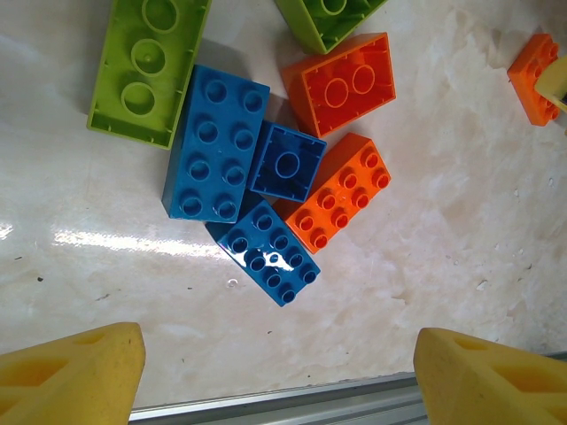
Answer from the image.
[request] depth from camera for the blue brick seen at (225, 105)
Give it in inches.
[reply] 5.6 in
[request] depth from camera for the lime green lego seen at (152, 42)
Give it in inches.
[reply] 5.0 in
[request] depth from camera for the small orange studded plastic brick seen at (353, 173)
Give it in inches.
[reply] 7.2 in
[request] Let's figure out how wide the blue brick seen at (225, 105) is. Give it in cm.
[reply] 3.3 cm
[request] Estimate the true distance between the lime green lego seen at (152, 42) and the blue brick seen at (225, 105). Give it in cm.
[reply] 3.4 cm
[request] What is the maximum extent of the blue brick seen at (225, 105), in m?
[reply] 0.061 m
